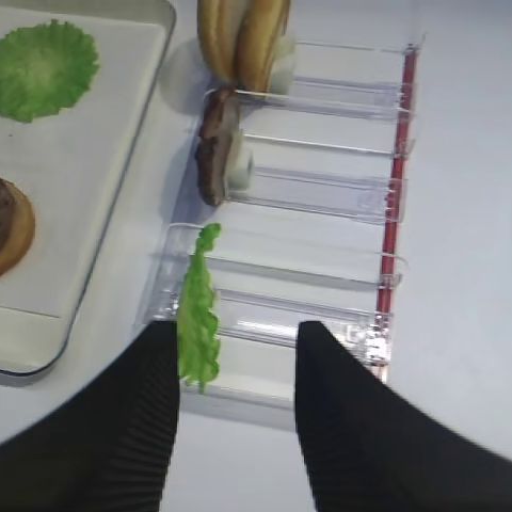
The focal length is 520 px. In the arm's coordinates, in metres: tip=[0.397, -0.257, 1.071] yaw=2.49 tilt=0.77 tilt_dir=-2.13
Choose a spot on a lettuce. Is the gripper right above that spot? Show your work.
Lettuce: pixel (196, 320)
Where the gripper would land: (272, 419)
Error right in the picture ~ -0.043 m
Error up in the picture ~ 0.053 m
Picture right, in the arm's axes = (cos(yaw), sin(yaw)) = (cos(2.49), sin(2.49)) = (-0.795, 0.606)
Picture up, in the arm's axes = (-sin(yaw), cos(yaw)) = (-0.606, -0.795)
Move = error right * picture right + error up * picture up = -0.043 * (-0.795, 0.606) + 0.053 * (-0.606, -0.795) = (0.002, -0.068) m
Target = tip + move = (0.397, -0.257) + (0.002, -0.068) = (0.399, -0.325) m
Length of the move = sqrt(0.002**2 + (-0.068)**2) = 0.068 m
Lined up (within 0.02 m)? 0.068 >= 0.02, so no
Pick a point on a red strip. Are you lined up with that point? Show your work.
Red strip: pixel (383, 306)
Where the gripper would land: (272, 419)
Error right in the picture ~ 0.087 m
Error up in the picture ~ 0.082 m
Picture right, in the arm's axes = (cos(yaw), sin(yaw)) = (cos(2.49), sin(2.49)) = (-0.795, 0.606)
Picture up, in the arm's axes = (-sin(yaw), cos(yaw)) = (-0.606, -0.795)
Move = error right * picture right + error up * picture up = 0.087 * (-0.795, 0.606) + 0.082 * (-0.606, -0.795) = (-0.119, -0.012) m
Target = tip + move = (0.397, -0.257) + (-0.119, -0.012) = (0.278, -0.269) m
Length of the move = sqrt((-0.119)**2 + (-0.012)**2) = 0.120 m
Lined up (within 0.02 m)? 0.120 >= 0.02, so no
